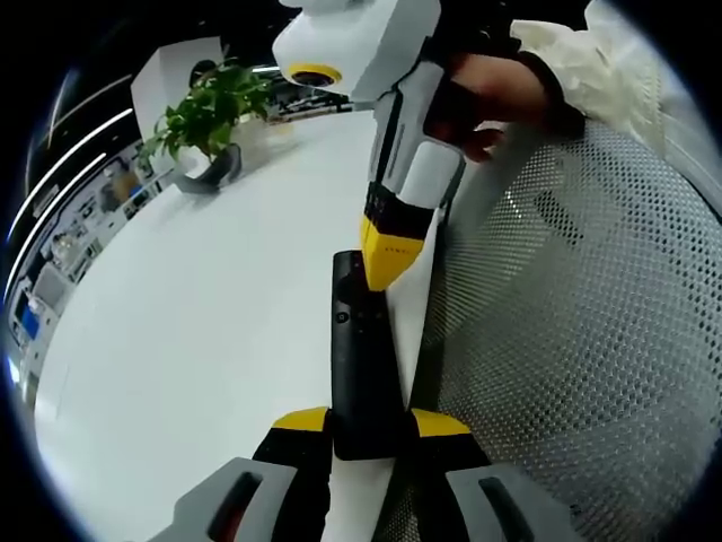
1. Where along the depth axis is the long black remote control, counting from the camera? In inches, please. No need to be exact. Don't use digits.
Five inches
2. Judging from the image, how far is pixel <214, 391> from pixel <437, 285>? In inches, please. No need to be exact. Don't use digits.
Eight inches
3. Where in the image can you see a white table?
<203, 328>
